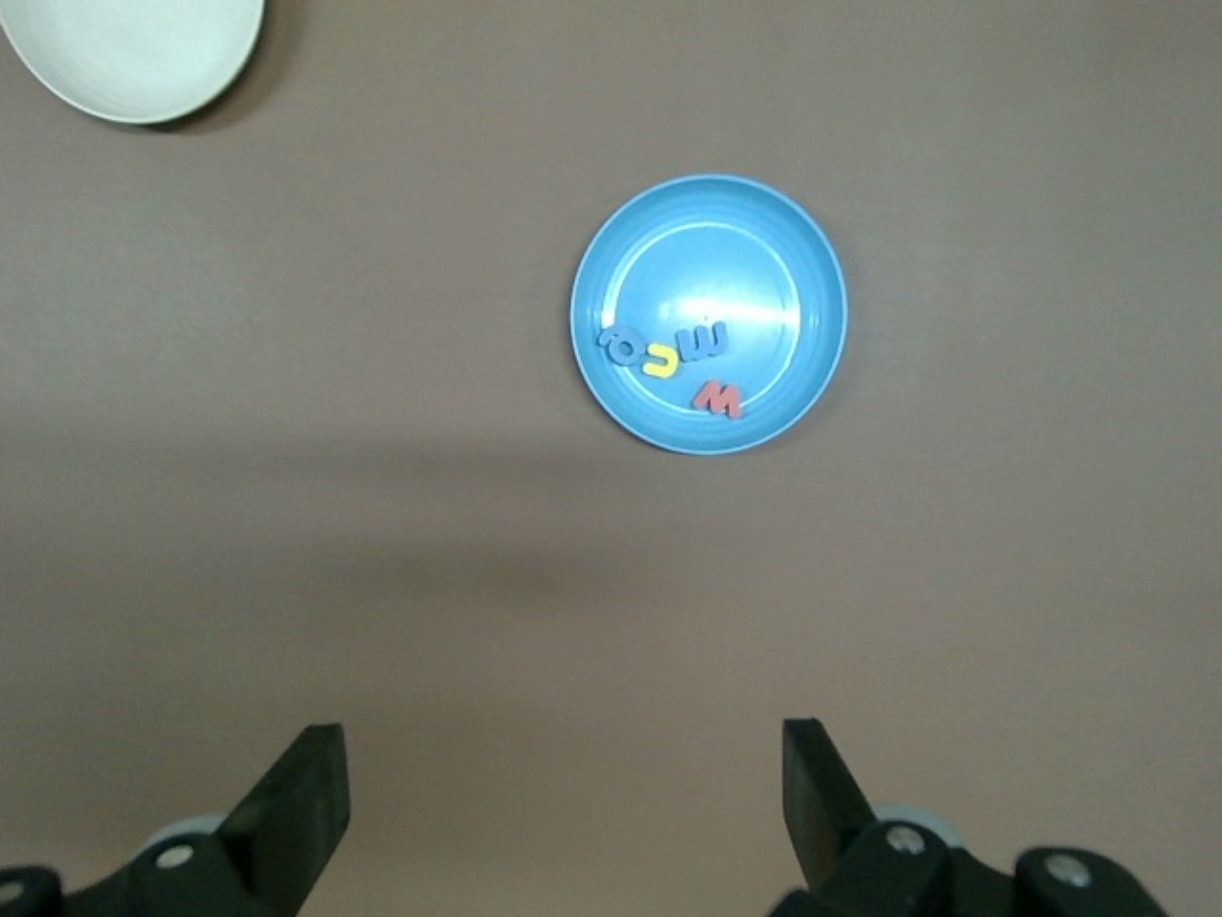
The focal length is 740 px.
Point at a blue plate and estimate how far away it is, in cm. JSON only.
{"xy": [711, 304], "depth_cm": 54.5}
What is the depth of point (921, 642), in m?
0.57
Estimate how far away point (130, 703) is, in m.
0.61
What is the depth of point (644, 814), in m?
0.60
